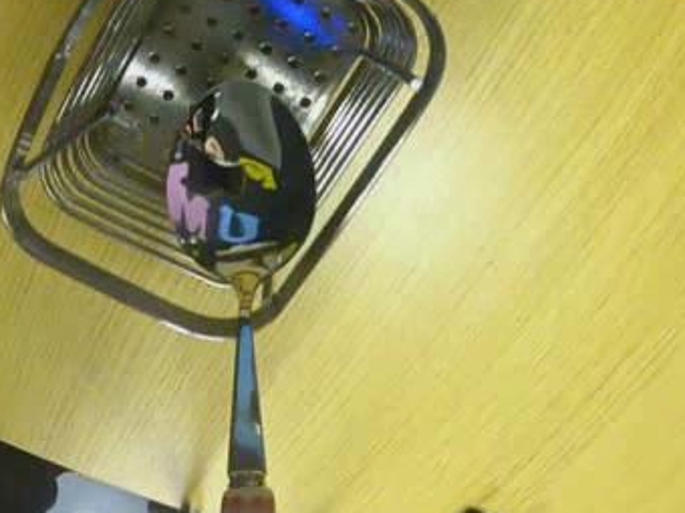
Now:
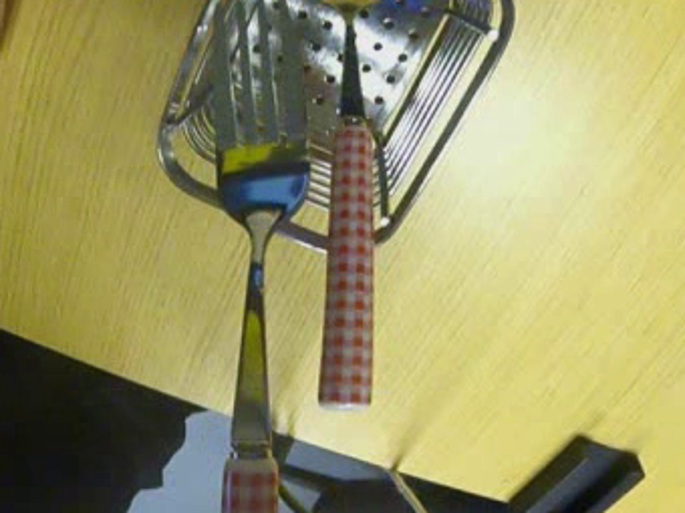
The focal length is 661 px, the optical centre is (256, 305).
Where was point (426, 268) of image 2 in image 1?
[316, 336]
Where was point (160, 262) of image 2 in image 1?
[23, 313]
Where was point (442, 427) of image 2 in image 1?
[326, 498]
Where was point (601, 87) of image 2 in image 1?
[524, 146]
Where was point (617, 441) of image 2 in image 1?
out of view
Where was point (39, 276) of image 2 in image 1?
out of view
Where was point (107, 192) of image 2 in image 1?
out of view
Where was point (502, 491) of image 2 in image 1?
out of view
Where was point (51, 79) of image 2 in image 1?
out of view
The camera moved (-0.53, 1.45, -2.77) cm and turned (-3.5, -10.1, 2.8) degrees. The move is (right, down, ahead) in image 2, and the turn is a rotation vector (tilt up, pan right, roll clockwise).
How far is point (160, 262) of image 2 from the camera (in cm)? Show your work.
Same point in image 1: (23, 313)
Lens distortion: too large to triangulate
Depth by eye ≈ 31.9 cm
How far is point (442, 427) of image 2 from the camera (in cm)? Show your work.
Same point in image 1: (326, 498)
Lens distortion: too large to triangulate
Depth by eye ≈ 35.0 cm
